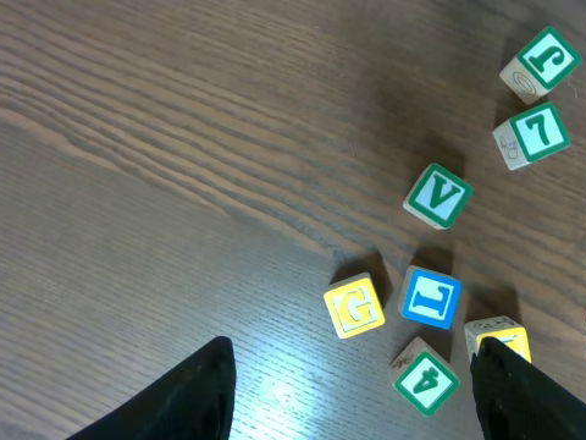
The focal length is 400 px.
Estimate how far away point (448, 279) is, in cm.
23.9
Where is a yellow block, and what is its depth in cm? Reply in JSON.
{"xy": [354, 307], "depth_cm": 23.9}
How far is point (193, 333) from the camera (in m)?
0.27
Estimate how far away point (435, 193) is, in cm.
24.0
